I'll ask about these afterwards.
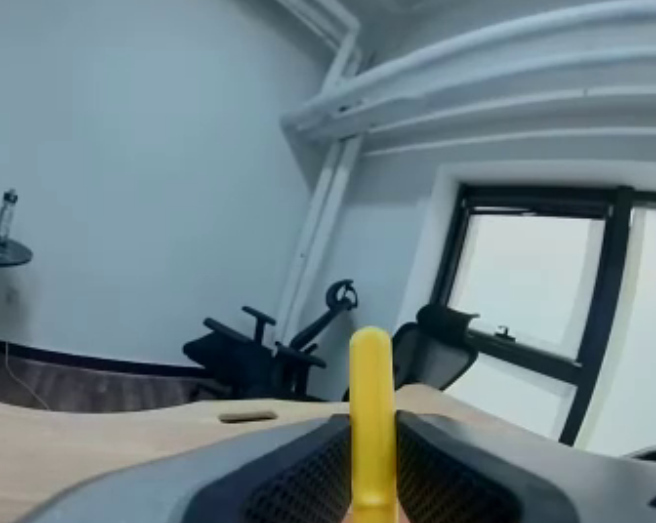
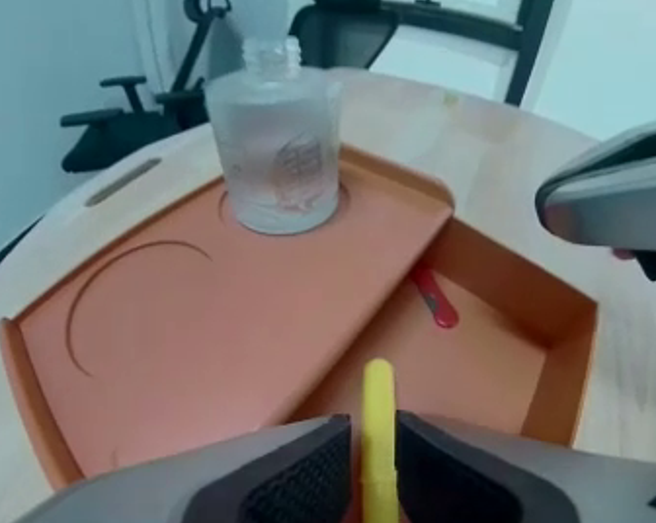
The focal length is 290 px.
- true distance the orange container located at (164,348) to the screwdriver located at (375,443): 0.09 m
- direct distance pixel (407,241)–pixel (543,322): 0.12 m
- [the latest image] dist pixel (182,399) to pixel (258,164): 0.10 m
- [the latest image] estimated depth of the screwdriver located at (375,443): 0.10 m
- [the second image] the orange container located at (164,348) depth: 0.11 m
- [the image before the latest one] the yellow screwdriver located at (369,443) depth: 0.10 m
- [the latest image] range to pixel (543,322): 0.18 m
